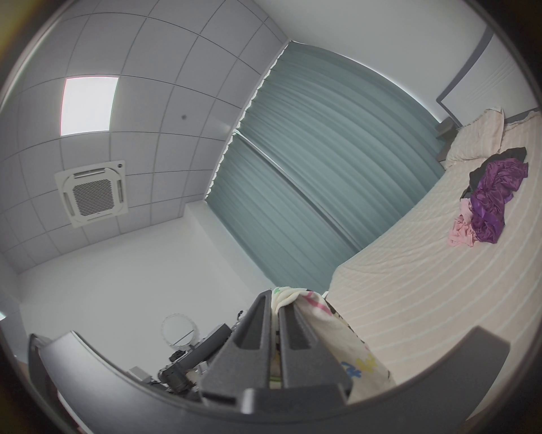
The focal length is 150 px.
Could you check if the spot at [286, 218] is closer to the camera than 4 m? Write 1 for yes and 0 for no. 1
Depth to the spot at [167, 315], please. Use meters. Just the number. 1.61
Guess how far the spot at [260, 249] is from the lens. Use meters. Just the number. 2.55
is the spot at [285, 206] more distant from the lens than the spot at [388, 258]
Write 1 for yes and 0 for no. 1
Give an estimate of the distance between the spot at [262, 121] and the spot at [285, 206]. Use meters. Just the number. 1.32
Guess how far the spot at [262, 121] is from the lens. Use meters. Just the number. 1.94
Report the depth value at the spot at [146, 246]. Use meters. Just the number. 2.07
